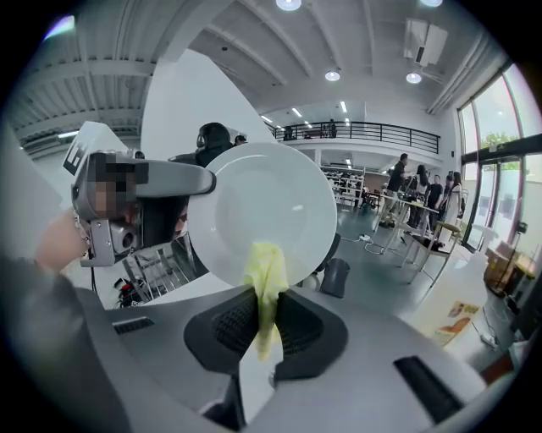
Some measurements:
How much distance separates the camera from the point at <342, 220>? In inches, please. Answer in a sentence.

The z-distance from the camera to the point at <342, 220> is 111.4 in.

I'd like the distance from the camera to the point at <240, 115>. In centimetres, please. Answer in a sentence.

The point at <240, 115> is at a depth of 252.0 cm.

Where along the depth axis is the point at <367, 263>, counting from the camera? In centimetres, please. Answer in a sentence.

The point at <367, 263> has a depth from the camera of 126.6 cm.

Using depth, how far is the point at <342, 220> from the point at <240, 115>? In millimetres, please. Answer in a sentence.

The Euclidean distance from the point at <342, 220> to the point at <240, 115> measures 3550 mm.

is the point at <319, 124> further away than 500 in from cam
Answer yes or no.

No

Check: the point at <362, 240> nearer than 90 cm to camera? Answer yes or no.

No

